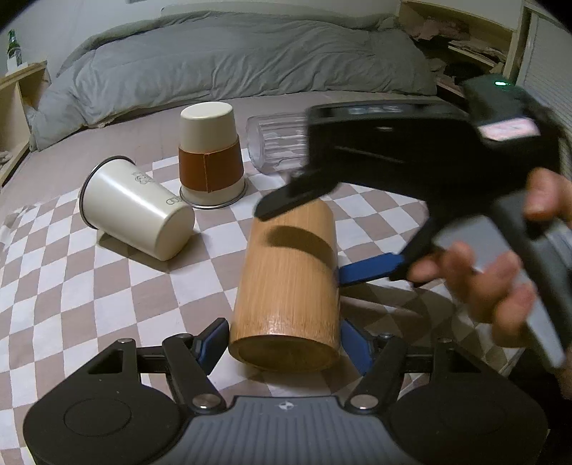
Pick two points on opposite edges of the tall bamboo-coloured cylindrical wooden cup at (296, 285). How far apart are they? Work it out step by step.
Physical size: about 5.8 cm
Opposite edges: (239, 285), (337, 285)
Apparent size = 337 - 239 = 98 px
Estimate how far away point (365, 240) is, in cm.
27.4
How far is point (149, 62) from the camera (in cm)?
61.2
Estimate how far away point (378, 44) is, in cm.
102.6
